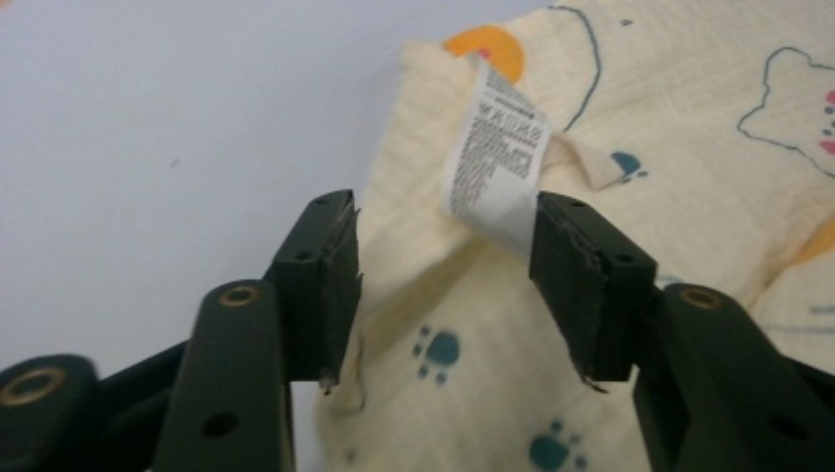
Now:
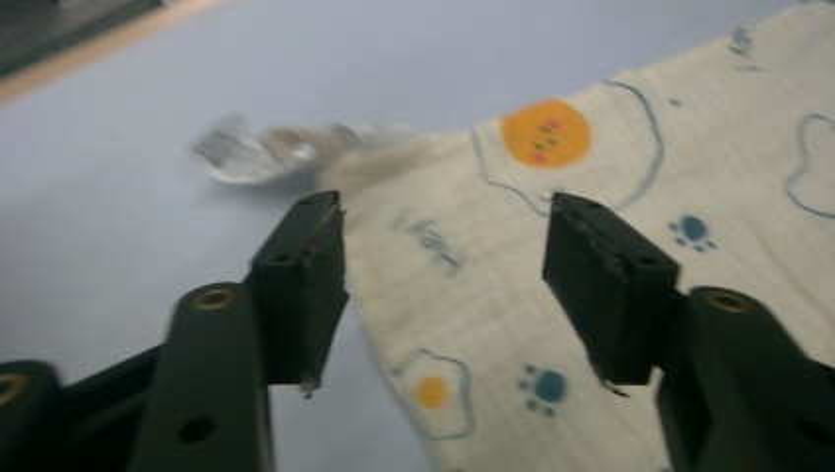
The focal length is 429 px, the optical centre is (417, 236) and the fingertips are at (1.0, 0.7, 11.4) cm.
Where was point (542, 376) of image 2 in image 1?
[435, 338]
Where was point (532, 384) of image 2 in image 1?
[425, 349]
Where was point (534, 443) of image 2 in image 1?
[424, 414]
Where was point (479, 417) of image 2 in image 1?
[371, 391]
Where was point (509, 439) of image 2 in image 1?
[400, 411]
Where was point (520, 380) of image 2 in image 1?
[416, 345]
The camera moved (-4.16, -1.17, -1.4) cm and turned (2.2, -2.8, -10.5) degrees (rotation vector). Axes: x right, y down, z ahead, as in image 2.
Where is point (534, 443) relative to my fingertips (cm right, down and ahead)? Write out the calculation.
Match in image 1: (424, 414)
Lens distortion: small
Corrected for the turn = (424, 414) rotated by (-2.2, 2.8, 10.5) degrees = (411, 434)
Parallax in x = 411 - 534 = -123 px
Pixels from centre = 411 - 417 = -6 px
Depth = (focal length * move right - pixels from centre * move ahead) / parallax = (429 * (-4.16) - (-6) * (-1.4)) / (-123) = (-1784.64 - 8.4) / (-123) = -1793.04 / (-123) = 14.6 cm
Right of the camera = (x - centre x) * depth / focal length = (534 - 417) * 14.6 / 429 = 4.0 cm
Down from the camera = (y - centre y) * depth / focal length = (443 - 236) * 14.6 / 429 = 7.0 cm
From the fingertips = (right, down, depth) - fingertips = (4.0, 7.0, 14.6) - (1.0, 0.7, 11.4) = (3.0, 6.3, 3.2) cm
If I closed now, would that point be between the fingertips? no
